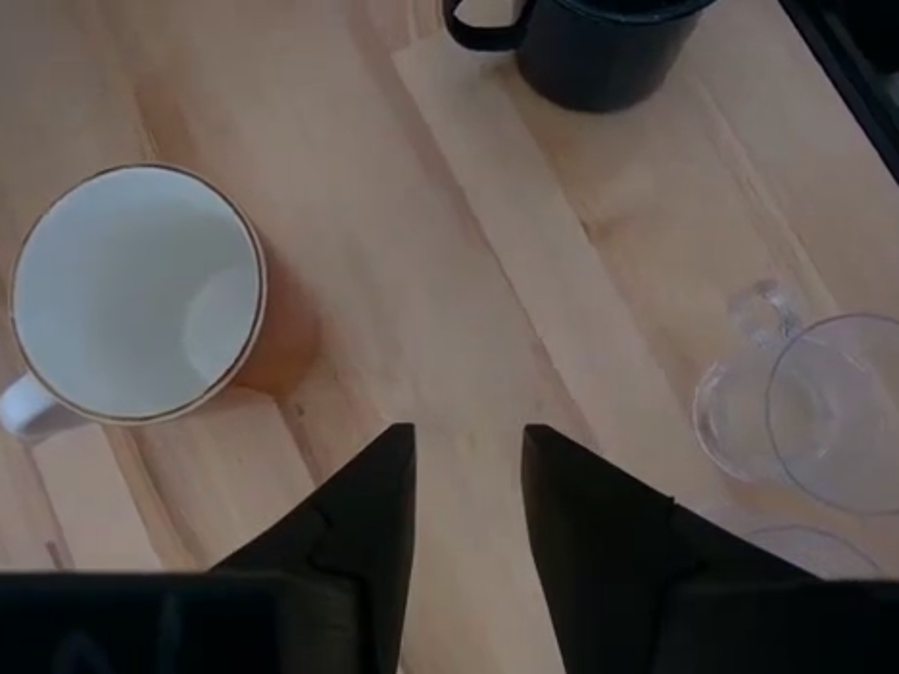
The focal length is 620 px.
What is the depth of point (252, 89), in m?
0.348
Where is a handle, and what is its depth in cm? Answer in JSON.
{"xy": [31, 411], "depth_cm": 23.2}
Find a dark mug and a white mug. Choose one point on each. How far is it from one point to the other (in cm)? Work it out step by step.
Dark mug: at (596, 47), depth: about 26.8 cm
White mug: at (139, 290), depth: about 22.1 cm
Offset across the image: about 20.8 cm
Depth offset = 26.8 - 22.1 = 4.7 cm
Straight-line distance = sqrt(offset across the image^2 + depth offset^2) = sqrt(20.8^2 + 4.7^2) = 21.3 cm
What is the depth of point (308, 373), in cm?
32.6
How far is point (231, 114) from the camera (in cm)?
34.7
